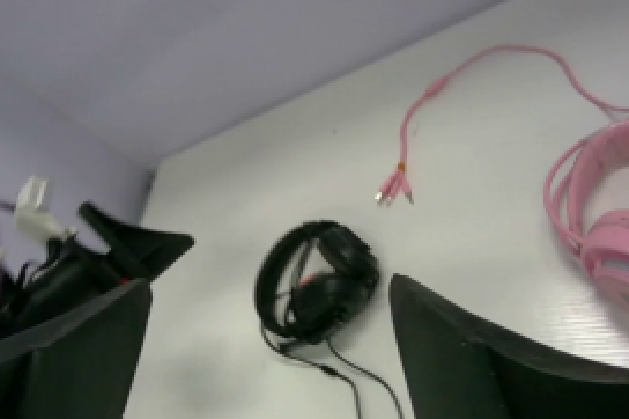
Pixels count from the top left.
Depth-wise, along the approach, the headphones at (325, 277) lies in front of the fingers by 0.196 m.
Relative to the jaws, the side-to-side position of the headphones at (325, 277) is 0.054 m to the right.
